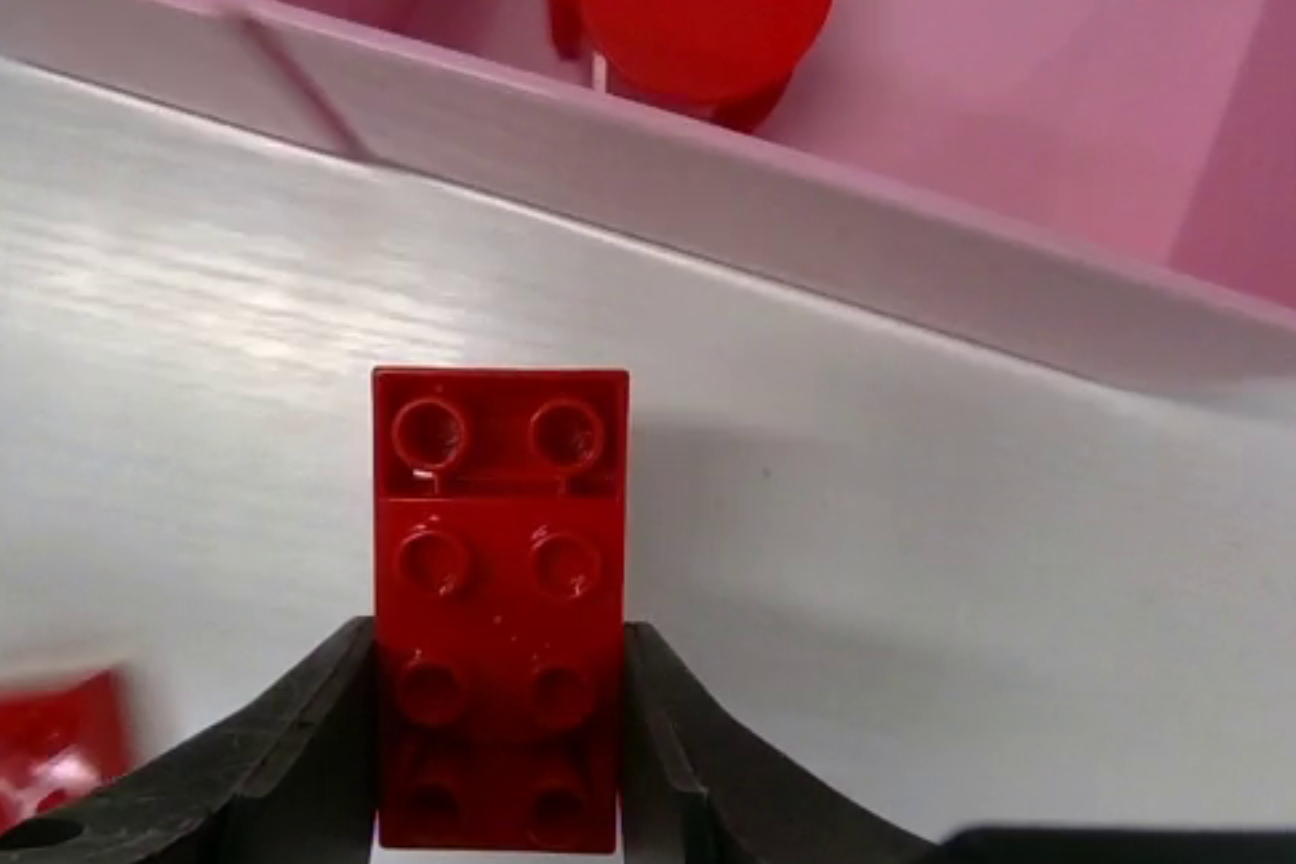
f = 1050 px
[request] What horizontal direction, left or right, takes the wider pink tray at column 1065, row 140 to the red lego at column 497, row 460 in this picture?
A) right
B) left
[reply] B)
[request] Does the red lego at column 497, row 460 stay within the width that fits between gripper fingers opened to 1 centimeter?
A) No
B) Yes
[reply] A)
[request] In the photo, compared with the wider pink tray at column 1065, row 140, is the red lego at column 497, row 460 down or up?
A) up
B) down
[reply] B)
